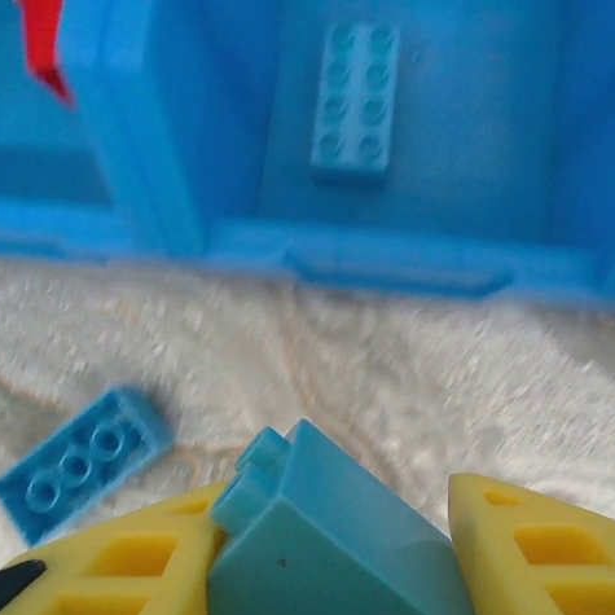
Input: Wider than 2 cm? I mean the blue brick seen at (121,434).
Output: yep
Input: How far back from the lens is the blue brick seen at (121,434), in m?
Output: It's roughly 0.197 m from the lens.
